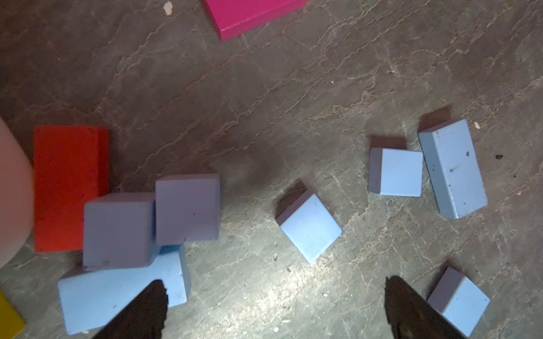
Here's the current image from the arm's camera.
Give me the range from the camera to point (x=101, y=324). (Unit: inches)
approximately 5 inches

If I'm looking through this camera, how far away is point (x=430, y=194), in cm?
approximately 18 centimeters

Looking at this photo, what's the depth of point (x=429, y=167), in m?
approximately 0.18 meters

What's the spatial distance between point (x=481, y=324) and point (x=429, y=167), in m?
approximately 0.13 meters

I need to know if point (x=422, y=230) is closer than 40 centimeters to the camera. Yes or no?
yes

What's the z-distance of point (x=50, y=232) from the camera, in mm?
approximately 130 millimeters

